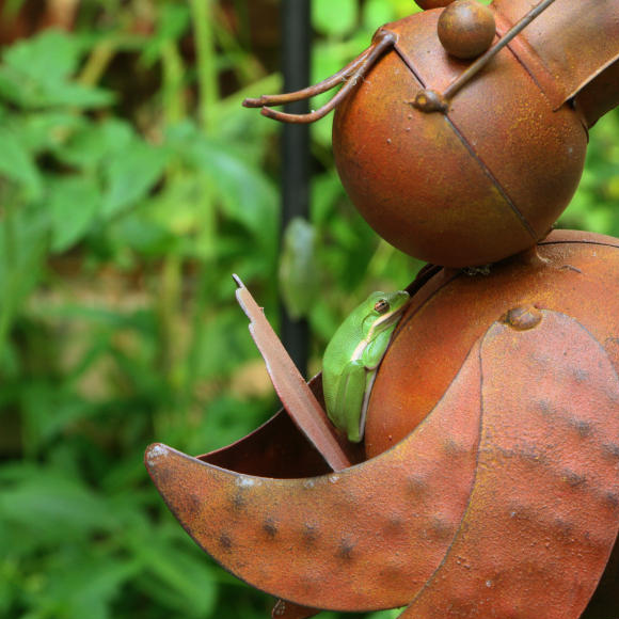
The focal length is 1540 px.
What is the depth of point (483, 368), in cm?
40.4
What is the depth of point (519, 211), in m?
0.41
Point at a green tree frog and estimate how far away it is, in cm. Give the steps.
Location: (359, 359)
Endpoints: (335, 426), (382, 292)
Size in the image = sqrt((382 - 335)^2 + (426 - 292)^2) = 142 px
True size ≈ 4.1 cm
Depth = focal length * true size / size in the image = 1540 * 4.1 / 142 = 44.5 cm
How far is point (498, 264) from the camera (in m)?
0.43
